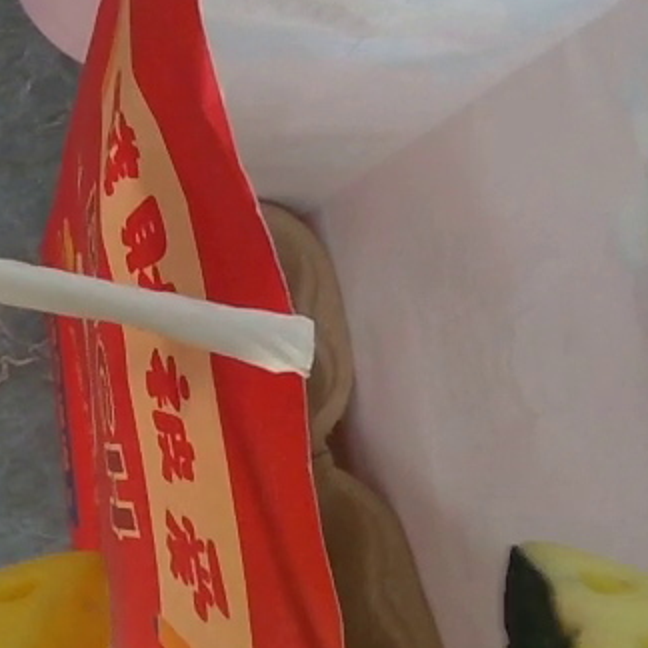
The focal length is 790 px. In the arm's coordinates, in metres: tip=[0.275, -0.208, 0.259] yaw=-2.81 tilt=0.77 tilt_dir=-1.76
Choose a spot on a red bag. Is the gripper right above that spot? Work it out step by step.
Red bag: at (189, 451)
Spot straight below the gripper: (302, 585)
Error right in the image ≈ -0.012 m
Error up in the image ≈ 0.016 m
Image right, in the arm's axes = (cos(yaw), sin(yaw)) = (cos(-2.81), sin(-2.81)) = (-0.946, -0.326)
Image up, in the arm's axes = (-sin(yaw), cos(yaw)) = (0.326, -0.946)
Move = error right * image right + error up * image up = -0.012 * (-0.946, -0.326) + 0.016 * (0.326, -0.946) = (0.017, -0.011) m
New position = tip + move = (0.275, -0.208) + (0.017, -0.011) = (0.292, -0.219) m
Distance to move = sqrt(0.017^2 + (-0.011)^2) = 0.02025 m
Lined up (within 0.02 m)? 0.02025 >= 0.02, so no
